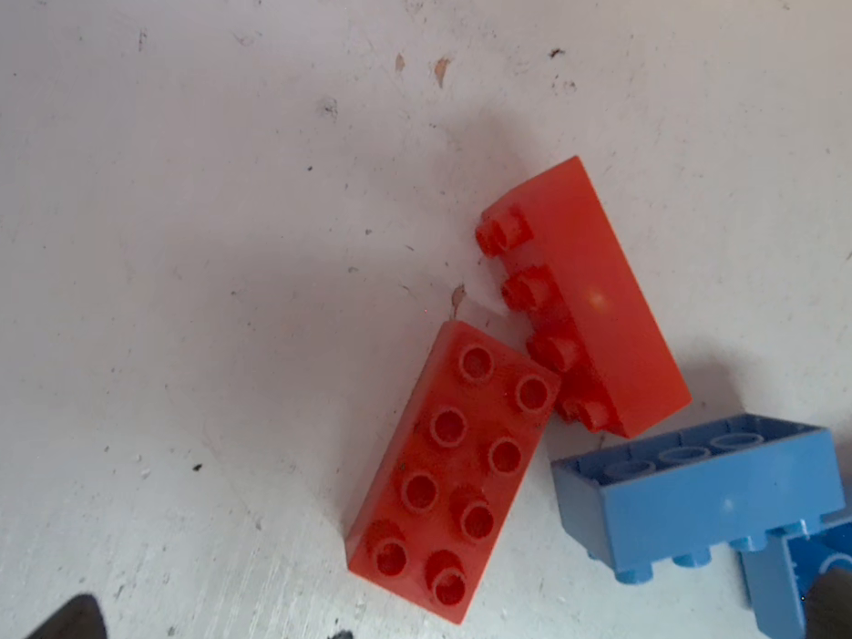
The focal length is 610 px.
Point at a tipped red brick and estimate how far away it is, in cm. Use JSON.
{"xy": [593, 308], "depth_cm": 15.0}
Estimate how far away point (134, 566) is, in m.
0.160
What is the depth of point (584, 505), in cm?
15.6
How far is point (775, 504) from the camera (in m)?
0.152
